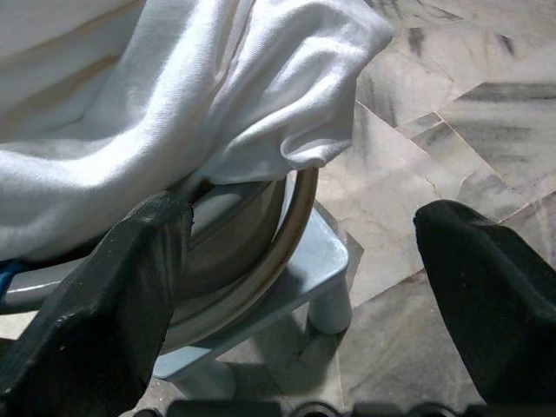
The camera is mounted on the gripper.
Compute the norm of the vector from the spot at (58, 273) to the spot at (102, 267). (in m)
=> Roughly 0.100 m.
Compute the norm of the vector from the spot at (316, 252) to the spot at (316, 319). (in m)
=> Roughly 0.225 m.
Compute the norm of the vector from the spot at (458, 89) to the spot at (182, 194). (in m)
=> Roughly 1.042 m.
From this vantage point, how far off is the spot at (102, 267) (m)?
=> Estimated at 0.065 m.
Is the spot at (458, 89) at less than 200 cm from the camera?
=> Yes
